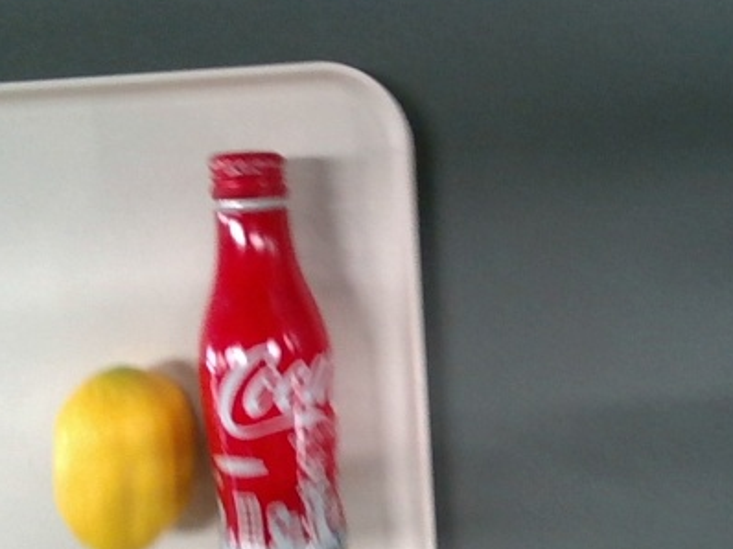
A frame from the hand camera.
What's the 3D distance the surface at <483, 347> to the surface at <146, 444>?
Answer:
Around 14.3 cm
What's the z-distance of the surface at <483, 347> from the camera?
Answer:
Around 30.4 cm
Check whether the distance from the camera to the surface at <150, 78> exceeds 20 cm. Yes or no?
Answer:
Yes
What distance is there between the surface at <542, 398> and the surface at <150, 78>?
Answer:
Around 21.3 cm
Less than 44 cm from the camera: is that where the surface at <69, 332> is? Yes or no?
Answer:
Yes
